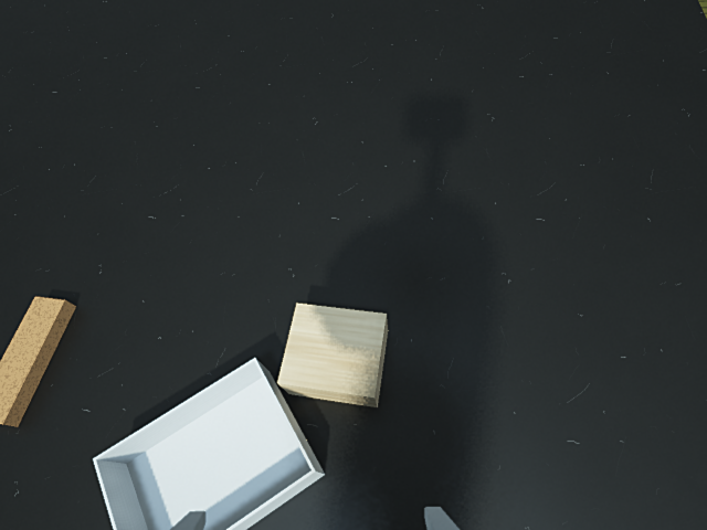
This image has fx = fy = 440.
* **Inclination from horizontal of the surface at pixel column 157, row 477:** 0°
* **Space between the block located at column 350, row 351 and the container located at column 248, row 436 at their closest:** 5 millimetres
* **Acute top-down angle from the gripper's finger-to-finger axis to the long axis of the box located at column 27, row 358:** 80°
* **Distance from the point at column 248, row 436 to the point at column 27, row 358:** 182 millimetres
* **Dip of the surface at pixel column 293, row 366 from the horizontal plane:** 0°
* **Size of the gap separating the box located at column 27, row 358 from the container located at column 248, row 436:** 92 millimetres
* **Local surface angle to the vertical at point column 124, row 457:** 1°
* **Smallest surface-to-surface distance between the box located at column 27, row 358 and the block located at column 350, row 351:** 195 millimetres
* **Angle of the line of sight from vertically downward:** 29°
